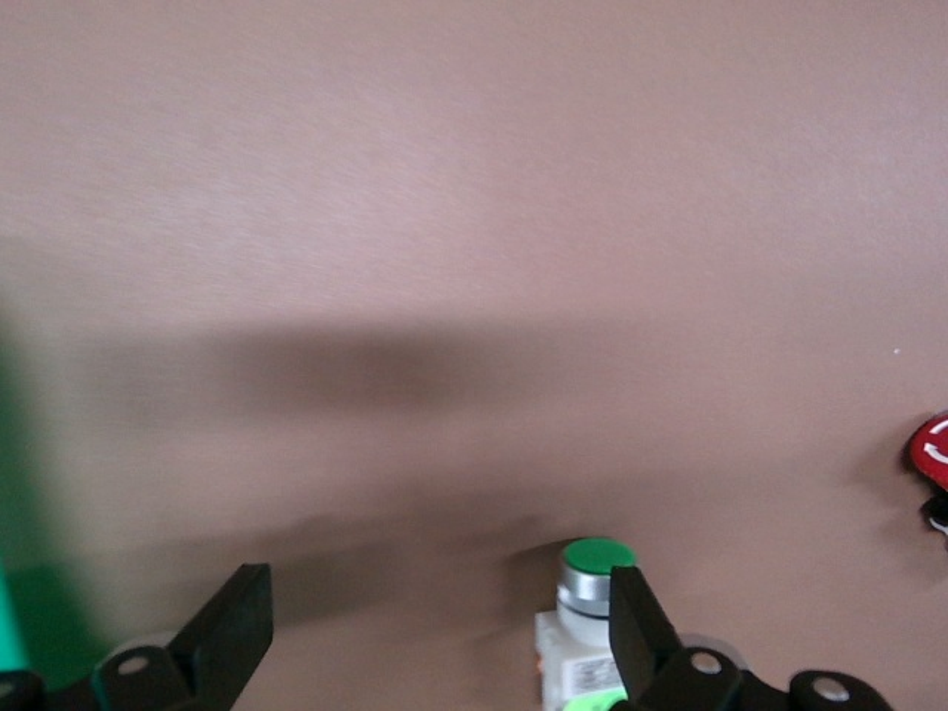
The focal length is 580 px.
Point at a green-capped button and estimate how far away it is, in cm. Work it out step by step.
Position in the image: (594, 556)
Opposite edges: (563, 556), (634, 556)
Span in the image = 634 - 563 = 71 px
Actual span: about 2.6 cm
Depth = focal length * actual span / span in the image = 580 * 2.6 / 71 = 21.2 cm
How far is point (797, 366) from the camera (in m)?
0.223
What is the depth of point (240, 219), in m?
0.173
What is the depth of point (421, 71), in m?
0.178
